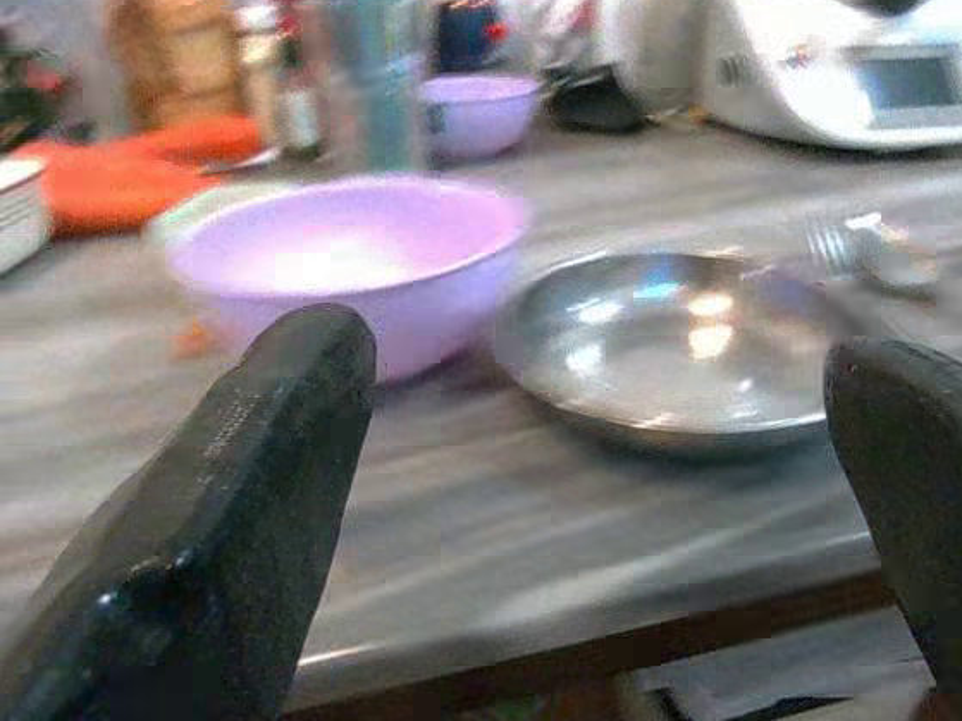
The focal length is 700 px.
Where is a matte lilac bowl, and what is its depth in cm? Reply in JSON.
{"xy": [415, 252], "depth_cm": 34.9}
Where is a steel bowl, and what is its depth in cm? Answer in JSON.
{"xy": [685, 355], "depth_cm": 31.0}
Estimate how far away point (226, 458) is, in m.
0.063
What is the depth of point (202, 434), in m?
0.066
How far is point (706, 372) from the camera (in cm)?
29.9
